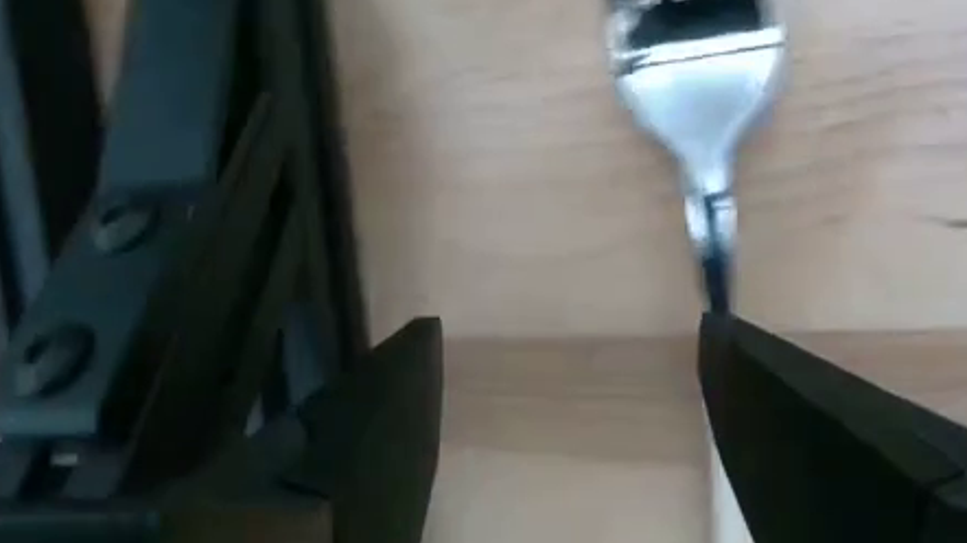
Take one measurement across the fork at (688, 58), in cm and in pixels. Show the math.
Actual size ≈ 2.5 cm
Endpoints: (611, 67), (783, 48)
Size in pixels = √((783 - 611)² + (67 - 48)²) = 173 px
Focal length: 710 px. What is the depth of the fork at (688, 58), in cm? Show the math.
Depth = focal length · actual size / size in pixels = 710 · 2.5 / 173 = 10.3 cm
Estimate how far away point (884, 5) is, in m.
0.100
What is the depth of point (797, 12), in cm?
10.3
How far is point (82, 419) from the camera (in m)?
0.067
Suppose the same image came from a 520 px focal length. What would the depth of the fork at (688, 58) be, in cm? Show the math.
Depth = focal length · actual size / size in pixels = 520 · 2.5 / 173 = 7.5 cm
